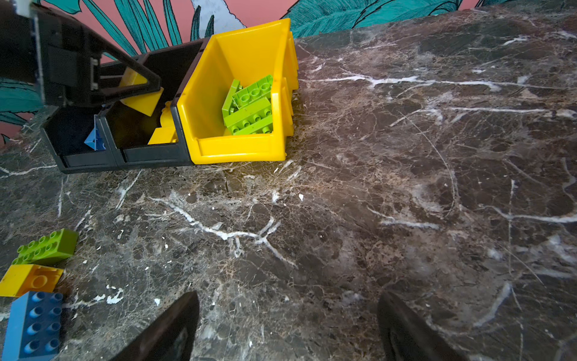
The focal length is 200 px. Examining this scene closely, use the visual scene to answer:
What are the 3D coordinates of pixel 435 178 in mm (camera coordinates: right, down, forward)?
(149, -8, 202)

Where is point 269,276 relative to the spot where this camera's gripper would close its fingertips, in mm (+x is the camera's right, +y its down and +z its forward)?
(-16, 31, 101)

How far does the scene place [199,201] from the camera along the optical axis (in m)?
0.259

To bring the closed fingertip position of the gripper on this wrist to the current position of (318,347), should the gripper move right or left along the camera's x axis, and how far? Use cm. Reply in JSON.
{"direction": "right", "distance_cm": 2.6}

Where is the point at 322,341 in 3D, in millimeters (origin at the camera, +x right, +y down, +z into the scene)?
(29, 116, 162)

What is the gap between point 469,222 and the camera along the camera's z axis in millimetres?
177

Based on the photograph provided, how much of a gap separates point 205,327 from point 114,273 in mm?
142

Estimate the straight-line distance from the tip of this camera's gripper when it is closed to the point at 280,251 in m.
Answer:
0.111

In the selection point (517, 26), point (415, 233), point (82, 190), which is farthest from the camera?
point (82, 190)

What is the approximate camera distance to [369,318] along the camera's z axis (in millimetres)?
162

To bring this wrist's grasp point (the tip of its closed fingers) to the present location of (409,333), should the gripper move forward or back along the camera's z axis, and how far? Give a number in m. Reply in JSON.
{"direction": "back", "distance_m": 0.029}

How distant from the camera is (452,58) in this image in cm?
27.2

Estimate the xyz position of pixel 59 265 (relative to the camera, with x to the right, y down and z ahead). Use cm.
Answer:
(-29.8, 9.6, 26.4)

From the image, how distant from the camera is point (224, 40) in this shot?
29.0cm

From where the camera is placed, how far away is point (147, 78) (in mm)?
242

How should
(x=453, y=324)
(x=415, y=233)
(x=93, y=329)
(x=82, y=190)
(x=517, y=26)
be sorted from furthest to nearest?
(x=82, y=190) > (x=517, y=26) > (x=93, y=329) > (x=415, y=233) > (x=453, y=324)

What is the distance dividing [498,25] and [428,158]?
24.3 cm

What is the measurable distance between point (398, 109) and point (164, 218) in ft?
1.067

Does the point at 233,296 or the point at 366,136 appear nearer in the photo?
the point at 233,296

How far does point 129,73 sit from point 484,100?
1.380 feet

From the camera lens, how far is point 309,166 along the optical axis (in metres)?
0.244

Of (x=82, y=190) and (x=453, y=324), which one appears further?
(x=82, y=190)

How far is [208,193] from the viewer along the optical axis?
26.2cm

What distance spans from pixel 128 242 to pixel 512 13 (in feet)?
1.961

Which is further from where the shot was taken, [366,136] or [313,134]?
[313,134]

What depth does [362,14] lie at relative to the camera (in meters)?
0.379

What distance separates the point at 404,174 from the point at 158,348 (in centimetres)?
22.9
